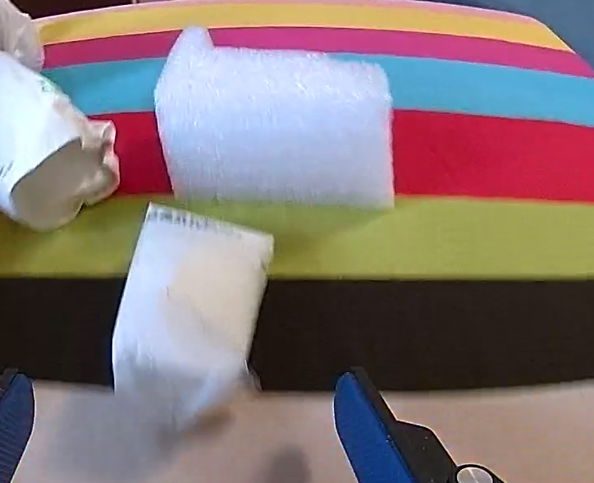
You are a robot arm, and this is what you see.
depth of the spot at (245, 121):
16.4 cm
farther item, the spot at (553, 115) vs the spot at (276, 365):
the spot at (553, 115)
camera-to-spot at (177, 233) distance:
14.0 cm
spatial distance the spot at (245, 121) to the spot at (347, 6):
23.0 cm
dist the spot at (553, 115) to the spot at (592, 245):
10.1 cm
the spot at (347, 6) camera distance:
34.3 cm
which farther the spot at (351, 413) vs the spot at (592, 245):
the spot at (592, 245)
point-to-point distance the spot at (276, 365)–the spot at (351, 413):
3.9 cm
